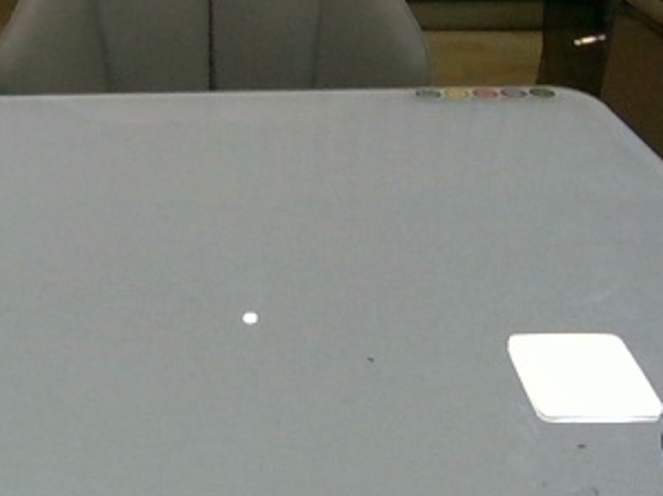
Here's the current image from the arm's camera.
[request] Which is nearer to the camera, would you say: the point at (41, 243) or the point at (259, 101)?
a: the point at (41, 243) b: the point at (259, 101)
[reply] a: the point at (41, 243)
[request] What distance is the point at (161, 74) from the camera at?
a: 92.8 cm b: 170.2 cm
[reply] a: 92.8 cm
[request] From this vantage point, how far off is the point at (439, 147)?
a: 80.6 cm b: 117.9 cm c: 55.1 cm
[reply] a: 80.6 cm
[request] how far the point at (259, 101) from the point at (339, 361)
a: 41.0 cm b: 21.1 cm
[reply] a: 41.0 cm
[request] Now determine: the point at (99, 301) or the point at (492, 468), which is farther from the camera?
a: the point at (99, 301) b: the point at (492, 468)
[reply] a: the point at (99, 301)
